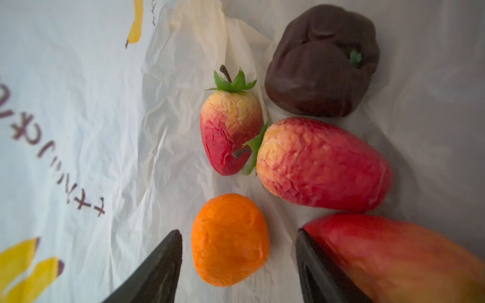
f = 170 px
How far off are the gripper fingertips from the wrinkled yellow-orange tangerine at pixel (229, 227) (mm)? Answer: 16 mm.
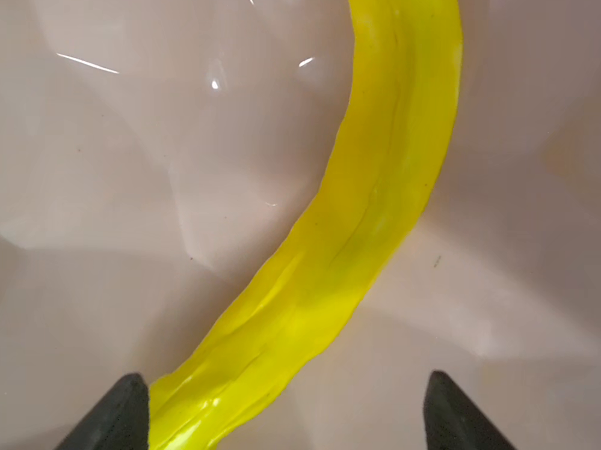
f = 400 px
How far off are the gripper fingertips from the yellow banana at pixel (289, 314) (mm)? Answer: 48 mm.
